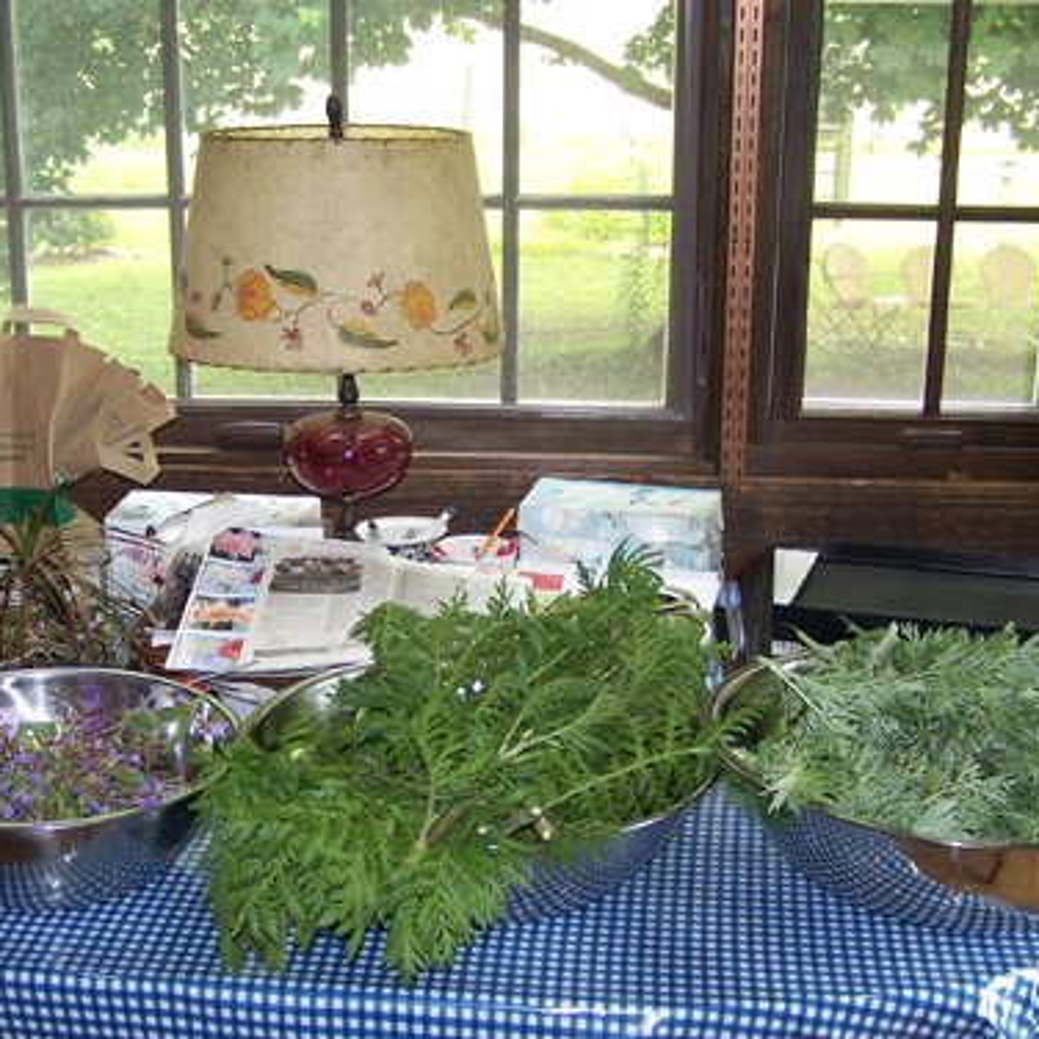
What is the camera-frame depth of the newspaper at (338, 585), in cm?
166.2
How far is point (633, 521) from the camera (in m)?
1.917
